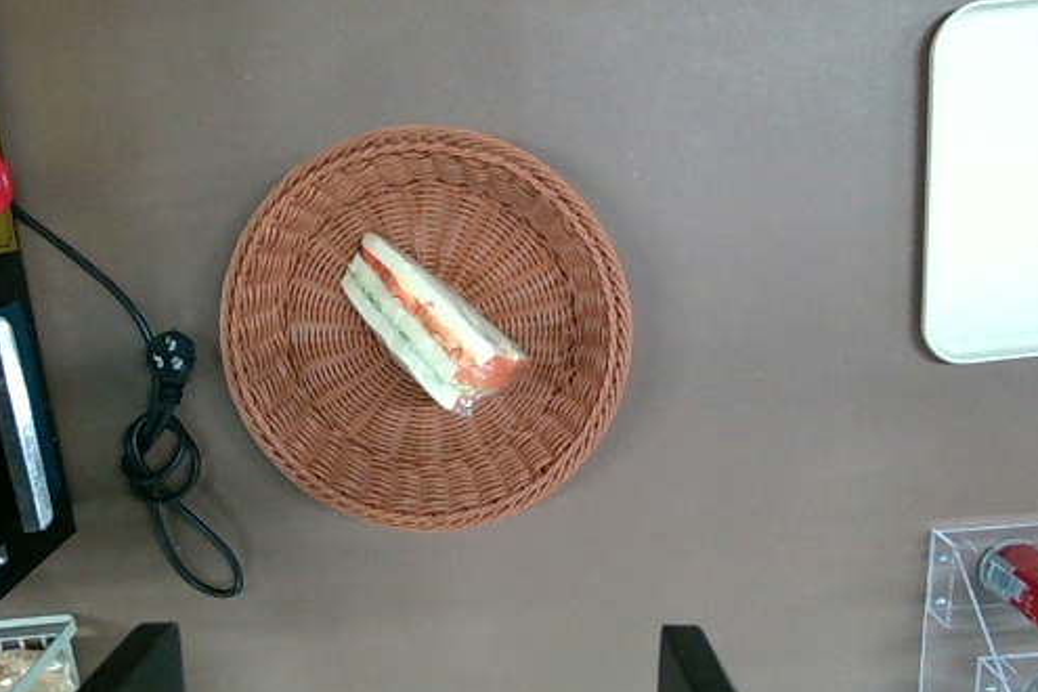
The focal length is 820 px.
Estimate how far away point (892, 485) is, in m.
0.671
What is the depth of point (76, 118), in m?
0.590
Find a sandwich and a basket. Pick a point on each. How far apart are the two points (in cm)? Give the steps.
Sandwich: at (428, 323), depth ~ 53.2 cm
Basket: at (298, 407), depth ~ 62.3 cm
Difference across the image ~ 12.1 cm
Depth difference = 62.3 - 53.2 = 9.1 cm
Total distance = sqrt(difference across the image**2 + depth difference**2) = sqrt(12.1**2 + 9.1**2) = 15.1 cm
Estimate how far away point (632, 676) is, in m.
0.713
